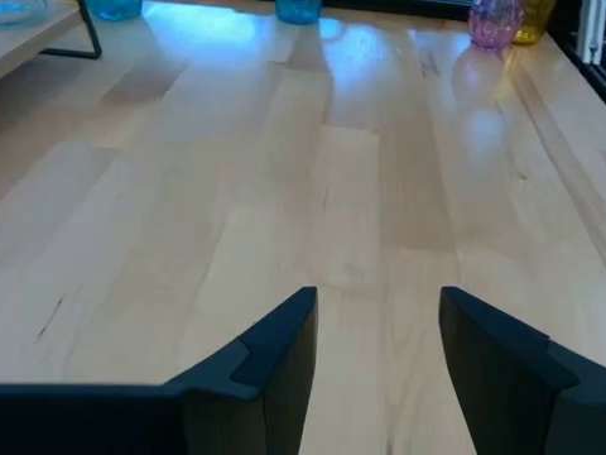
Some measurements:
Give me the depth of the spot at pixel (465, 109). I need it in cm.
Estimated at 36.7 cm.
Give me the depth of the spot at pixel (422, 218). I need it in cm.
Estimated at 26.3 cm.
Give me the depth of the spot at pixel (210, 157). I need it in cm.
Estimated at 30.5 cm.
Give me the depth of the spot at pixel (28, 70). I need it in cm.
Estimated at 39.2 cm.
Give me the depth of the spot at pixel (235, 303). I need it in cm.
Estimated at 21.5 cm.
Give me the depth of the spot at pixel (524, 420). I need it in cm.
Estimated at 6.2 cm.
